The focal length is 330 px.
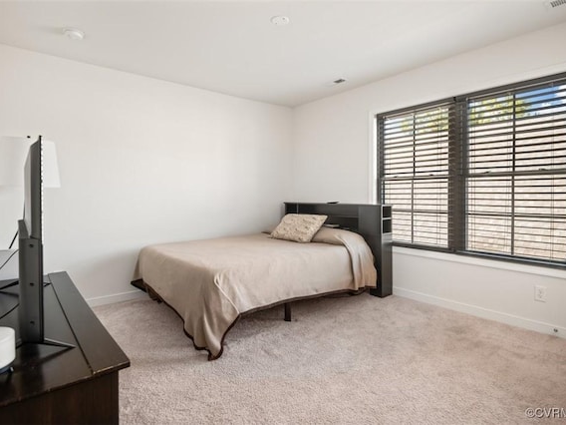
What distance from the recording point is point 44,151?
2.52m

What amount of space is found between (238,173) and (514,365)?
3.44 meters

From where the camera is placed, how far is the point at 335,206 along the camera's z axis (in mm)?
4172

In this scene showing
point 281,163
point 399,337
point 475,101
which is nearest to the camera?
point 399,337

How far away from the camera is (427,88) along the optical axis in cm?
351

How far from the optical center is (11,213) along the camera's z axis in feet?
9.44

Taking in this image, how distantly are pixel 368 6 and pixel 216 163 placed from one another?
98.5 inches

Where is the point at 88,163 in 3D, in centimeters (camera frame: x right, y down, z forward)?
(-195, -49, 327)

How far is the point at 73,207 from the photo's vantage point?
3.20 m

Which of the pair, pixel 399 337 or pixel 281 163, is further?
pixel 281 163

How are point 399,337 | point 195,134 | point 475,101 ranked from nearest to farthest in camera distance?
point 399,337, point 475,101, point 195,134

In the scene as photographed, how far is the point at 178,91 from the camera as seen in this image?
3.88 metres

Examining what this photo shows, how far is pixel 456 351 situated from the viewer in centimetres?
245

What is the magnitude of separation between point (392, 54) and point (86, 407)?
11.3 feet

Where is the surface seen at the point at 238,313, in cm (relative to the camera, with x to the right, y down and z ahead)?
(-32, 73, 240)

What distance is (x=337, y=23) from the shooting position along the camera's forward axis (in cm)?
260

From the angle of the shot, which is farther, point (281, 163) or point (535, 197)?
point (281, 163)

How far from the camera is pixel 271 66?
341 cm

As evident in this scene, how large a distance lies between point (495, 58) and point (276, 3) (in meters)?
2.07

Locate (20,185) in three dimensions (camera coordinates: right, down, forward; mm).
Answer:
(-1966, -205, 2421)

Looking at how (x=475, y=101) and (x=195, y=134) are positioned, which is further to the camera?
(x=195, y=134)

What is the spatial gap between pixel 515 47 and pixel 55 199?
435 centimetres

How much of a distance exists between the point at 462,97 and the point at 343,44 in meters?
1.31
